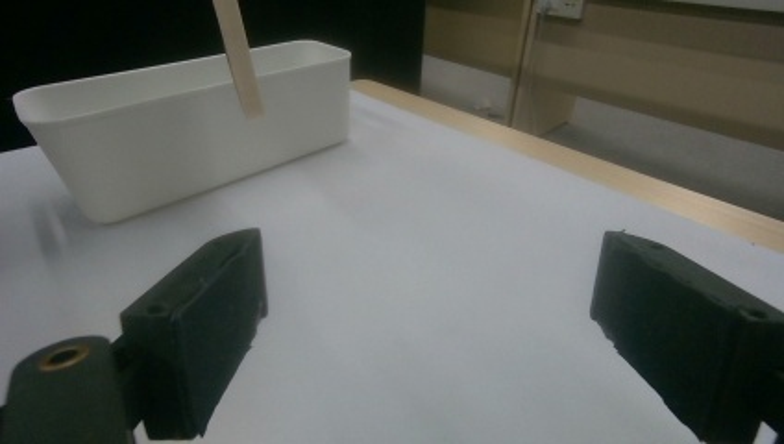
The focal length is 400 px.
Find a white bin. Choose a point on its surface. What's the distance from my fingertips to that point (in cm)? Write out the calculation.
Where the fingertips would meet: at (423, 244), depth ≈ 11.2 cm
White bin: at (145, 134), depth ≈ 31.2 cm
Ahead = object depth - fingertip depth = 31.2 - 11.2 = 20.0 cm
Right of the fingertips ≈ -20.2 cm
Down from the fingertips ≈ -7.5 cm
Straight-line distance = √(ahead² + right² + down²) = √(20.0² + (-20.2)² + (-7.5)²) = 29.4 cm
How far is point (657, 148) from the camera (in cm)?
194.6
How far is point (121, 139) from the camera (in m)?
0.303
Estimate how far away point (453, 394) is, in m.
0.214
